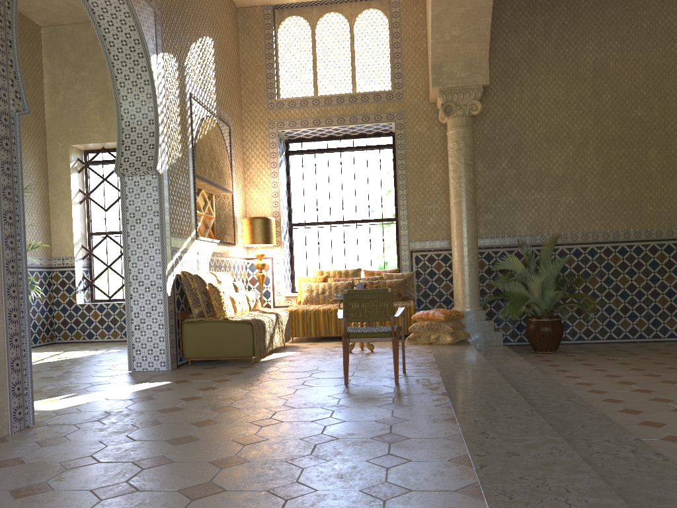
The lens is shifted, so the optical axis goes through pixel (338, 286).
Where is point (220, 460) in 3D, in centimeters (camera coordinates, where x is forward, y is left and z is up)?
(448, 90, -133)

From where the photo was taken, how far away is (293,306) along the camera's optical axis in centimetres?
1319

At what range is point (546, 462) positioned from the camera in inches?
163

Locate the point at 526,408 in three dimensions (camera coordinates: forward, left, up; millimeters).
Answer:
(5782, -1858, -1202)

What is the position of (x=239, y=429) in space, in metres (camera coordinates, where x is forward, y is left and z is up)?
(5.38, 0.91, -1.31)

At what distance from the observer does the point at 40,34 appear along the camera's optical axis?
14.7 m

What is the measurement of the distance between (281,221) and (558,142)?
6.66 metres

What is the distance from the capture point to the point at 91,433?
5.46 metres

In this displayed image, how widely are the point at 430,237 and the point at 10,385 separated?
32.6 ft

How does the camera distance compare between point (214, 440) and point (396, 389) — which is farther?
point (396, 389)

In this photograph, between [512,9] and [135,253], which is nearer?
[135,253]

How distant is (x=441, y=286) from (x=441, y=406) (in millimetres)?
7915

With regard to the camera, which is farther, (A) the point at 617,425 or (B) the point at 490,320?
(B) the point at 490,320

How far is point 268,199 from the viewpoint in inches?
556

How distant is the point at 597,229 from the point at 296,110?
751 centimetres

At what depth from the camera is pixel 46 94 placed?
14.7m

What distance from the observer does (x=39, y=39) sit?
14.6 m

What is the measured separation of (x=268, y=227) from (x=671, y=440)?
924 cm

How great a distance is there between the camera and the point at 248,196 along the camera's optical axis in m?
14.2

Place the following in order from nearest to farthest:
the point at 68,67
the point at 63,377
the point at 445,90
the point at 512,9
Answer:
the point at 63,377, the point at 445,90, the point at 512,9, the point at 68,67

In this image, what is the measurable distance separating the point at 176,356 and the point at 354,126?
7305mm

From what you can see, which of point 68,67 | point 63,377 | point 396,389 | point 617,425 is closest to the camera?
point 617,425

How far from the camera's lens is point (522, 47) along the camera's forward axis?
13391 mm
